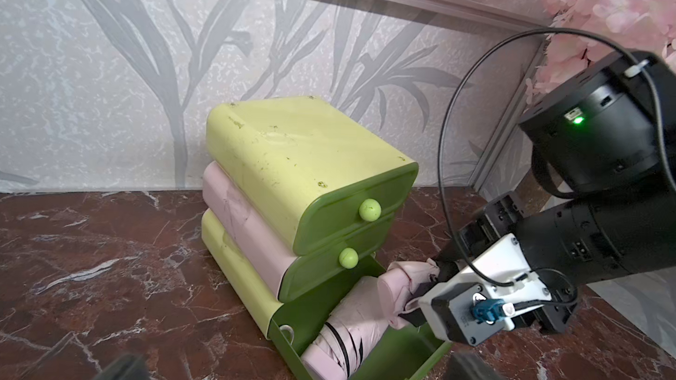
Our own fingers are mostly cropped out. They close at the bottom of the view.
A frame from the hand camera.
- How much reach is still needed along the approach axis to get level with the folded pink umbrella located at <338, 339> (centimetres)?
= 19.8
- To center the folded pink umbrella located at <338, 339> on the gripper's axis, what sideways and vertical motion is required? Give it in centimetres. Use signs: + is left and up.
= (-5.2, -22.9)
